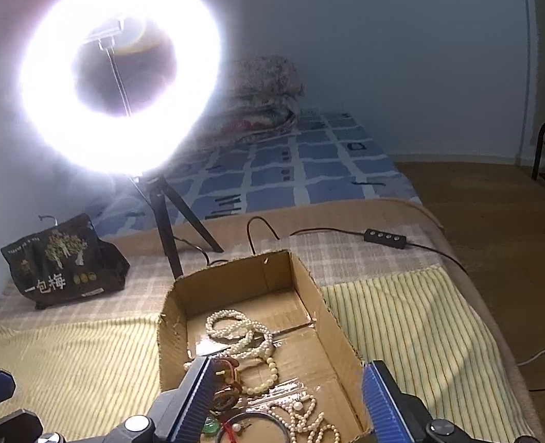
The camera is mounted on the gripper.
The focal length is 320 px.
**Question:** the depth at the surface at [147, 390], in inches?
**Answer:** 12.4

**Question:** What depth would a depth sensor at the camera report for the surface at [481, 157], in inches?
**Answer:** 64.5

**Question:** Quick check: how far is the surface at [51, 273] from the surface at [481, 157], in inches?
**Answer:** 83.4

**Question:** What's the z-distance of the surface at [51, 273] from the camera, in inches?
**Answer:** 18.5

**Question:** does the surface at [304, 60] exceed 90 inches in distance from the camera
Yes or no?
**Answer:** no

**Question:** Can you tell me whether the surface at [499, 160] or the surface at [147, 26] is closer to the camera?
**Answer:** surface at [147, 26]

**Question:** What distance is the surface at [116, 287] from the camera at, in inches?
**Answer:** 19.5

